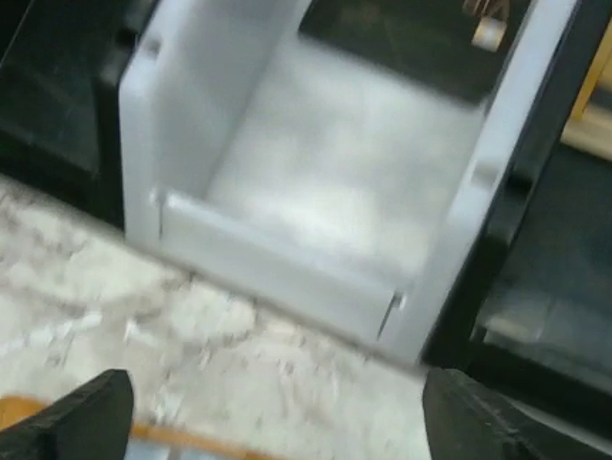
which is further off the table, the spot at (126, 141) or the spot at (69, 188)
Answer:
It's the spot at (126, 141).
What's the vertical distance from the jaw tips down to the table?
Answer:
The drop is 10.6 centimetres.
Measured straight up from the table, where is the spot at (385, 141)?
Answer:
Its height is 0.0 centimetres.
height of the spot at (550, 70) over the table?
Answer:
Its height is 7.8 centimetres.
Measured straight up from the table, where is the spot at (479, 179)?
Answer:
Its height is 7.8 centimetres.
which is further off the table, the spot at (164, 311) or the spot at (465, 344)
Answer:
The spot at (465, 344) is higher.
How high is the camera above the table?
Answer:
The camera is at 25.4 centimetres.
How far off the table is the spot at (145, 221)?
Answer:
Its height is 3.8 centimetres.
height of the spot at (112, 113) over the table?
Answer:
Its height is 6.9 centimetres.
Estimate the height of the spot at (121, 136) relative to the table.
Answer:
Its height is 6.4 centimetres.
